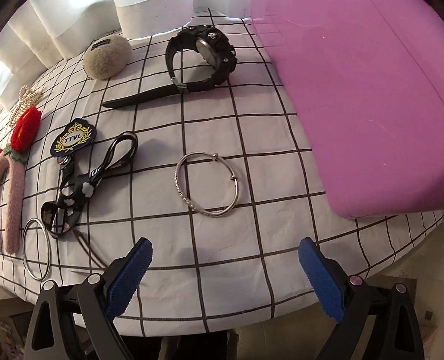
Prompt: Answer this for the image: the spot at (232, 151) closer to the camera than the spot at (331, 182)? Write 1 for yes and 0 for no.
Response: 0

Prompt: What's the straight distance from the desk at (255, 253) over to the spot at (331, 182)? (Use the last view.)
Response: Around 3.1 inches

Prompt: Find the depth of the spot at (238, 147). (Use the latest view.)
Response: Around 5.9 inches

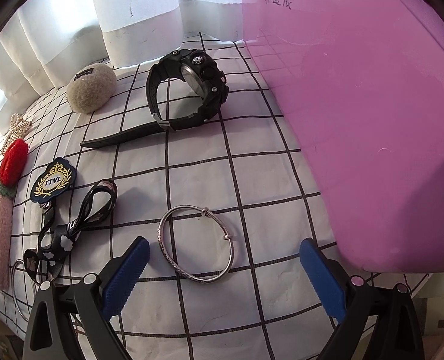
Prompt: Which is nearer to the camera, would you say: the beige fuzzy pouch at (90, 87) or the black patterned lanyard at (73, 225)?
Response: The black patterned lanyard

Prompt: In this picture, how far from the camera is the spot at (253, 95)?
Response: Around 6.7 inches

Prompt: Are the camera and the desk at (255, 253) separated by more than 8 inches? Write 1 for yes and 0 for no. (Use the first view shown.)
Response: 0

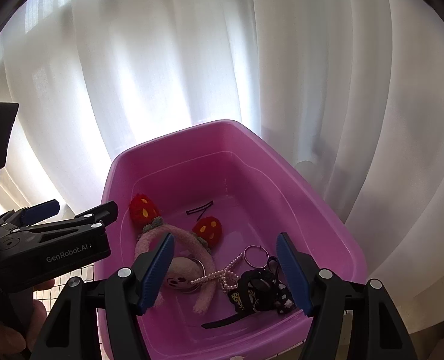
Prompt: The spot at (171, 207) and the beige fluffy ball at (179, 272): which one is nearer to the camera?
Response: The beige fluffy ball at (179, 272)

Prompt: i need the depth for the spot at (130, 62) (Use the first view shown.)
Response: Around 7.3 inches

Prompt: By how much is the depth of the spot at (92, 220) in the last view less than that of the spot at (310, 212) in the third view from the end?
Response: 1.2 inches

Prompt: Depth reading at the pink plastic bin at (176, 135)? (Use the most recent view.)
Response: Around 13.4 inches

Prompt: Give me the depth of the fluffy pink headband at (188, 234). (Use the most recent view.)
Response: Around 12.8 inches

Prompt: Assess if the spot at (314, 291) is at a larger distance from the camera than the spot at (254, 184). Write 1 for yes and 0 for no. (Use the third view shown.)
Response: 0

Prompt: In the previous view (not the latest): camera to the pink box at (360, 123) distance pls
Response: Around 2.5 inches

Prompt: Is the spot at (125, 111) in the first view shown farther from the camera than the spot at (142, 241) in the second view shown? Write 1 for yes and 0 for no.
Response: 1

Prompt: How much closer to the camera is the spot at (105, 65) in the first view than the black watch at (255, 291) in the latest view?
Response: 3.3 inches

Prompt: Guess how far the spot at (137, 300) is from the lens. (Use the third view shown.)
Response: Around 2.3 inches

